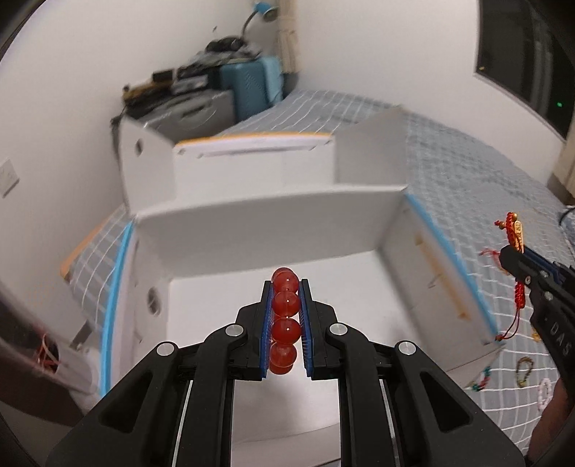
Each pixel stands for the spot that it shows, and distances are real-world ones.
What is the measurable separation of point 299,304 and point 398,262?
0.816 ft

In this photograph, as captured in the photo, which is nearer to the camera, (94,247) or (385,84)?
(94,247)

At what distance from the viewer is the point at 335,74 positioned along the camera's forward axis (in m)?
0.968

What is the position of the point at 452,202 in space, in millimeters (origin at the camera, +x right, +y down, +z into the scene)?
(456, -87, 493)

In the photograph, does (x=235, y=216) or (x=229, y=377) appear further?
(x=235, y=216)

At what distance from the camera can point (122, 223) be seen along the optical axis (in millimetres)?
344

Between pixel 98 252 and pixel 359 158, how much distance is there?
510mm

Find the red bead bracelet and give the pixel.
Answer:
[285, 324]

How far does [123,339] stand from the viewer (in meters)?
0.134

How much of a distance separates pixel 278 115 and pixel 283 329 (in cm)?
90.3

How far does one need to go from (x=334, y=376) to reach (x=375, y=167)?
329 millimetres

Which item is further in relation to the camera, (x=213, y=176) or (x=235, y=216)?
(x=213, y=176)

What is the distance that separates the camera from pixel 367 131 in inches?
13.01

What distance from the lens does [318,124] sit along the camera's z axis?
792 millimetres

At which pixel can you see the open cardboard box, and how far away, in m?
[323, 229], 0.280 m

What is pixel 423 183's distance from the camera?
0.551m

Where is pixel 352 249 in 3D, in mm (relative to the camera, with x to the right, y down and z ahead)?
(98, 24, 326)

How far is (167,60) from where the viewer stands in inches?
24.24

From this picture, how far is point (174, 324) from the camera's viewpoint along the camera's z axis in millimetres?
241
